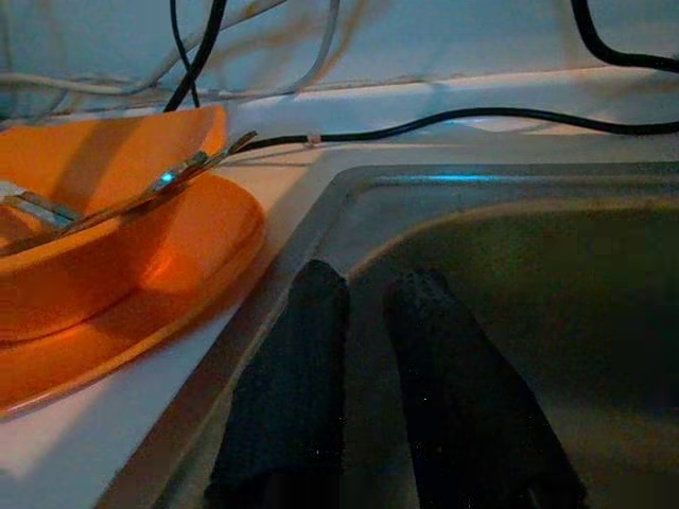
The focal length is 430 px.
1. How far from the spot at (98, 477) is the spot at (463, 176), in metres? No need to be exact.
Around 0.22 m.
2. How much distance separates the camera from the spot at (360, 231), in metres? No need to be exact.
Around 0.22 m.
3. Is it the spot at (575, 103) or the spot at (158, 461) that's farther from the camera?
The spot at (575, 103).
4. Which one's nearer, the spot at (462, 380) or the spot at (98, 477)?
The spot at (462, 380).
5. Find the distance between the spot at (154, 195) and the camera. [metres] No need to be exact.
Around 0.13 m.
